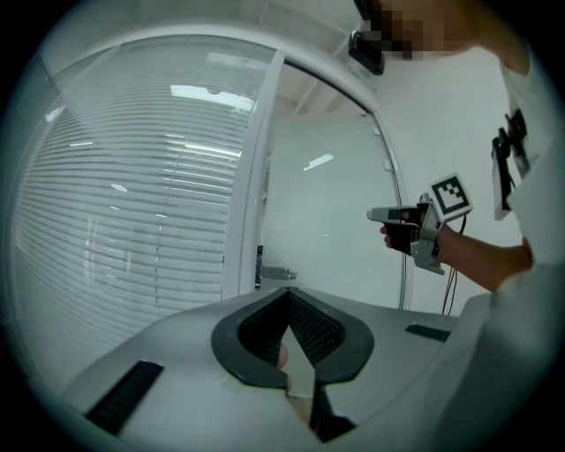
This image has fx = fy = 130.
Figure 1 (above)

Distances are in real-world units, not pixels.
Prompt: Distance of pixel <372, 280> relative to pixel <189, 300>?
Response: About 72.3 cm apart.

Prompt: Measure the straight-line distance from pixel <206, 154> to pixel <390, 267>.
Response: Just about 95.5 cm.

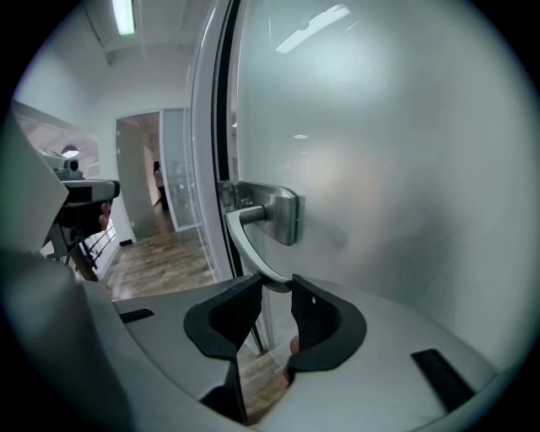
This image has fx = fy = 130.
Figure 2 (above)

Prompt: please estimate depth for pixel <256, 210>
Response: Close to 15.3 cm.

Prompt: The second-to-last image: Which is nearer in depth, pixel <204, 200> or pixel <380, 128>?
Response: Pretty sure it's pixel <204, 200>.

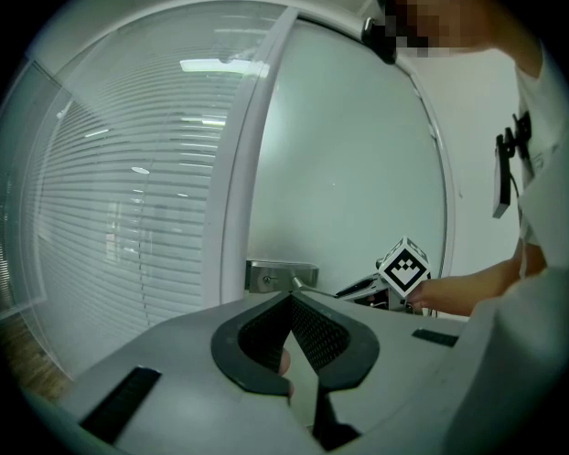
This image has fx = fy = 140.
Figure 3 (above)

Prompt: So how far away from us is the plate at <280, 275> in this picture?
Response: 28.3 cm, roughly.

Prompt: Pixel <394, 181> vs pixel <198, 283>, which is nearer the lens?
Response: Should be pixel <198, 283>.

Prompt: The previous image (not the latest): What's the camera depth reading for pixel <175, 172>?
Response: 174.9 cm from the camera.

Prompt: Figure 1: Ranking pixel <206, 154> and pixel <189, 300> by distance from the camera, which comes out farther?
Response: Pixel <206, 154>, I'd say.

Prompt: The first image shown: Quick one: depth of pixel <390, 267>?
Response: Estimated at 59.6 cm.

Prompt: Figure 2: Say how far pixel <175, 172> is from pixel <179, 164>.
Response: Looks like 14.4 cm.

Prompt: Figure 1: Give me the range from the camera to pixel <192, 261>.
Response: Approximately 27.8 cm.

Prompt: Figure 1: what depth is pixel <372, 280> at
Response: Depth: 54.3 cm.

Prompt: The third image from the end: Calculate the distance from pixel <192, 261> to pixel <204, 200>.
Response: Around 15.4 cm.

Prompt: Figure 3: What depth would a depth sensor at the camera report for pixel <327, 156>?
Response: It's roughly 30.6 cm from the lens.

